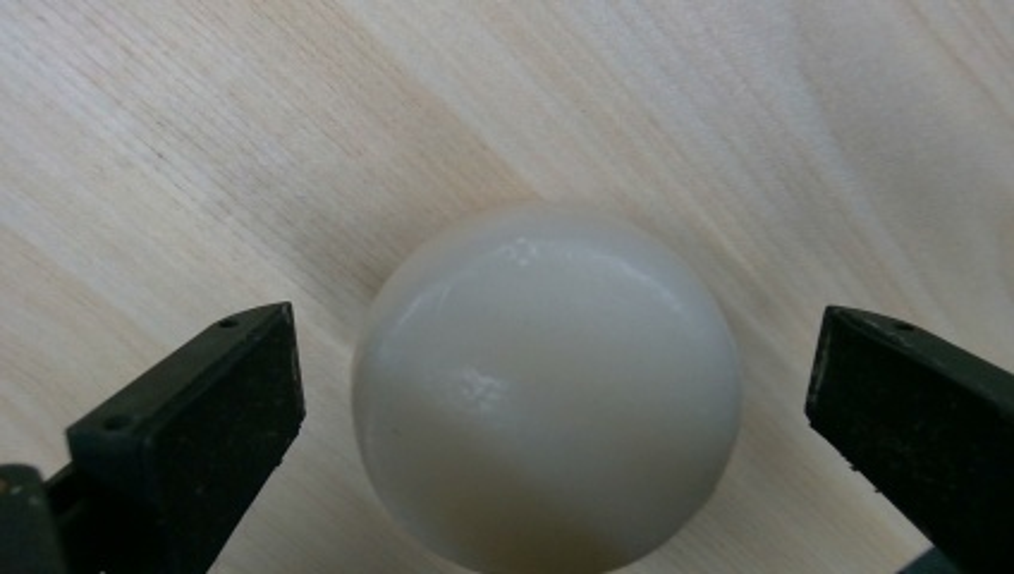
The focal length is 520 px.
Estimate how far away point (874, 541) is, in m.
0.136
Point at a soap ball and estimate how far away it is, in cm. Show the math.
Pixel: (546, 364)
Opposite edges: (352, 388), (737, 388)
Size in pixels = 737 - 352 = 385 px
True size ≈ 6.0 cm
Depth = focal length * true size / size in pixels = 520 * 6.0 / 385 = 8.1 cm
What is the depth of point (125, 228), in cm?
11.1
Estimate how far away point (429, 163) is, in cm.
10.8
